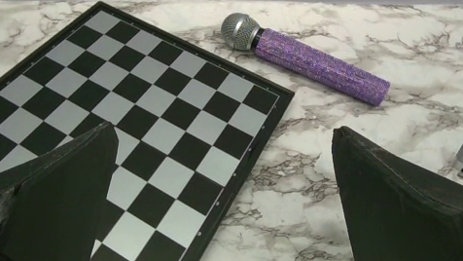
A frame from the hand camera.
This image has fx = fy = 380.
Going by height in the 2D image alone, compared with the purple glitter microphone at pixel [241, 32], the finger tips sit lower.
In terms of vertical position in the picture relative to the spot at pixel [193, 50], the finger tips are further down.
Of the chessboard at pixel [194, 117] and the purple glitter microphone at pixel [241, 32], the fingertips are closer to the chessboard.
